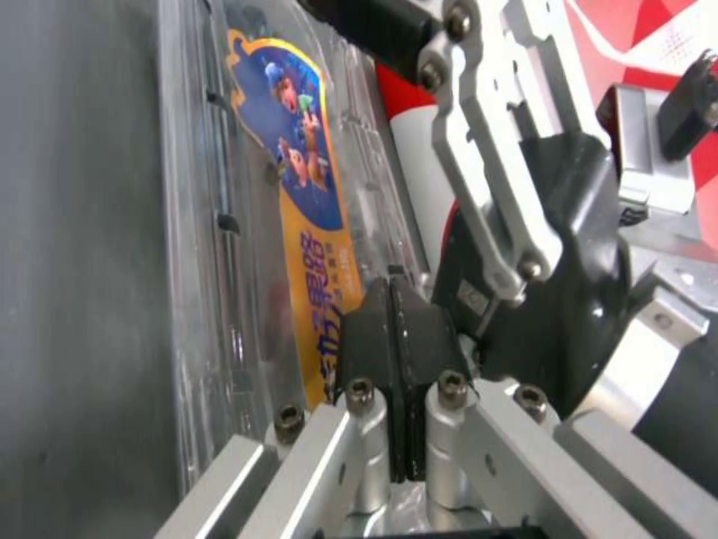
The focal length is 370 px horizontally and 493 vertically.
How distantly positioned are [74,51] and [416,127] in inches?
11.02

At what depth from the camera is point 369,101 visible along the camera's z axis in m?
0.351

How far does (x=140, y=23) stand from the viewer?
143mm

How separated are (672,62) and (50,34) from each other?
27.3cm

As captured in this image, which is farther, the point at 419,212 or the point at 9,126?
the point at 419,212

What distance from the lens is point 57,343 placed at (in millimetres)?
87

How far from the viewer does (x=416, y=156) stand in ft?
1.127

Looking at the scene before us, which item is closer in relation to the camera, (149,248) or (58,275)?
(58,275)

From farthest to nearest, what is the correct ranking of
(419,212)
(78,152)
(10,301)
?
(419,212)
(78,152)
(10,301)

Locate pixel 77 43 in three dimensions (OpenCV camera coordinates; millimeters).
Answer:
(-92, -58, 117)

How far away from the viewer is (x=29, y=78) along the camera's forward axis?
0.333 feet

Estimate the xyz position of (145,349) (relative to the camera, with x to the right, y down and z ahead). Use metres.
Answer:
(-0.062, 0.016, 0.105)

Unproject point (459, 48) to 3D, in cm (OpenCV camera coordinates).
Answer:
(2.5, -4.2, 8.7)

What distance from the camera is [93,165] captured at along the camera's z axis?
0.108m

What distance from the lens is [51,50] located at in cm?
10.9

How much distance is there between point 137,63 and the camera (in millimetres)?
135

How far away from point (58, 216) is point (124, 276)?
19 mm

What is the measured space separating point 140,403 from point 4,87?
0.240ft

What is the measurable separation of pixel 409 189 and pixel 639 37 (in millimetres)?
186

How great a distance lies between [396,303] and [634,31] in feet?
0.786

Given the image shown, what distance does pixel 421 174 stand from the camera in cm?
33.7

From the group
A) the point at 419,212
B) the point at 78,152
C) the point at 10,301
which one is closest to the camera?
the point at 10,301

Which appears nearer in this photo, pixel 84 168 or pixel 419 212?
pixel 84 168
